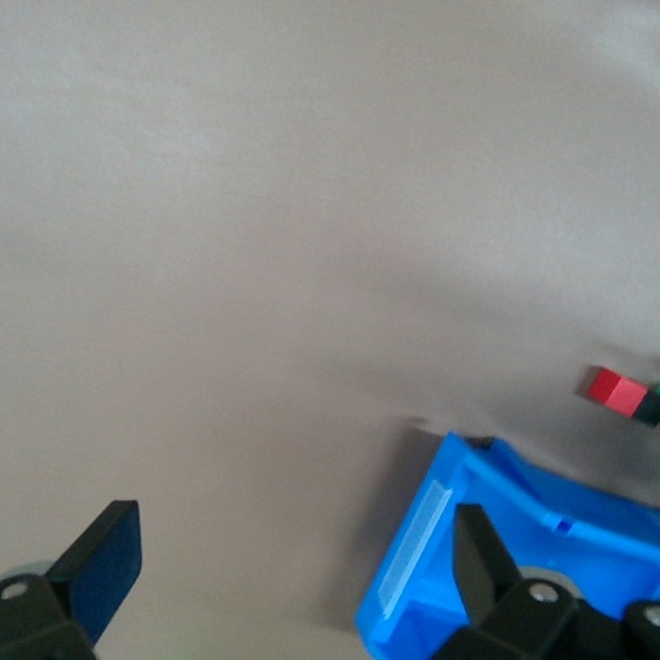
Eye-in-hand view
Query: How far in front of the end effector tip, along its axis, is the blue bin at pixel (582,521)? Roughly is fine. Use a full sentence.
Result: Along the gripper's pointing direction, the blue bin lies ahead of the fingertips by 281mm.
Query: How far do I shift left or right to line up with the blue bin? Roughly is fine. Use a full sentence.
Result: Lining my fingers up with the blue bin takes a sideways move of 226mm to the right.
